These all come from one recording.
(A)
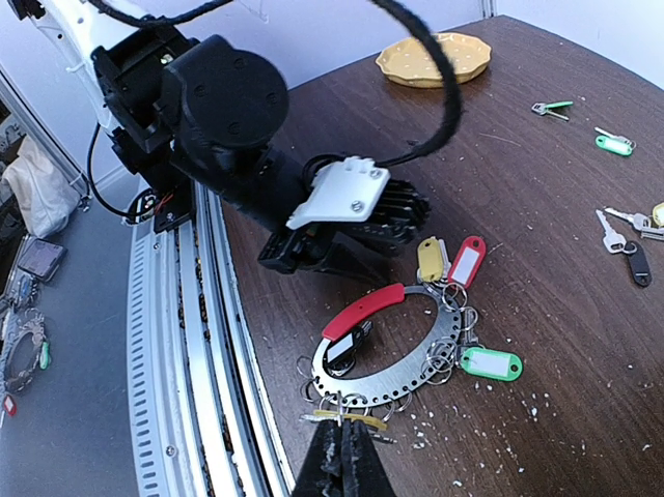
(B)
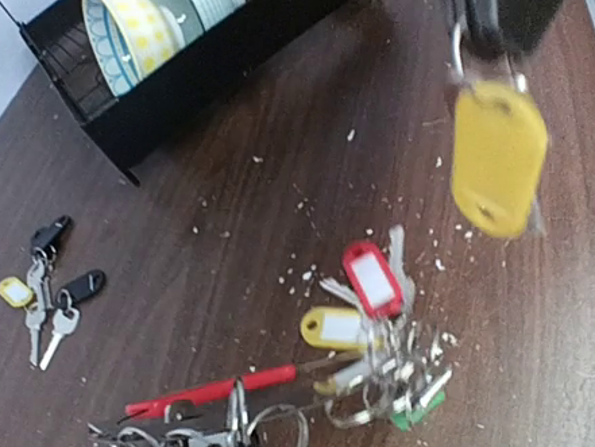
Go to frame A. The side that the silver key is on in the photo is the right.
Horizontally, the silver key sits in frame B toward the left.
